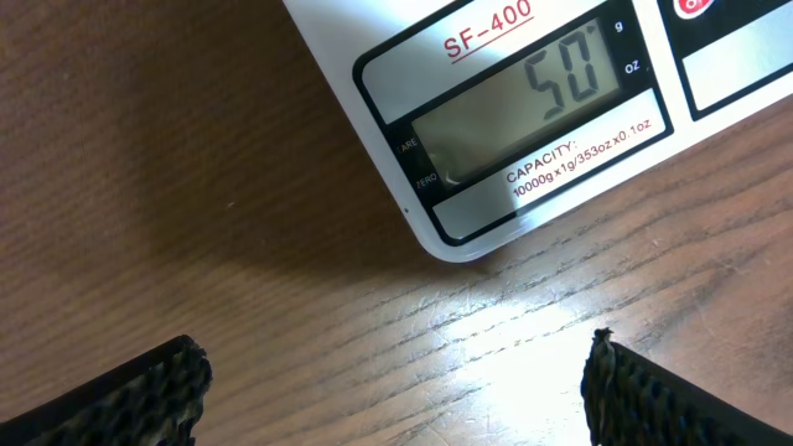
Considering the gripper fingers open to 3 cm, is the display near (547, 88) narrow enough to fit between them? Yes or no? Yes.
How far should the scale near (518, 99) move left/right, up/down and forward/back, in the camera's frame, to reach where the display near (547, 88) is? 0.7 cm right, 0.3 cm up, 0.0 cm back.
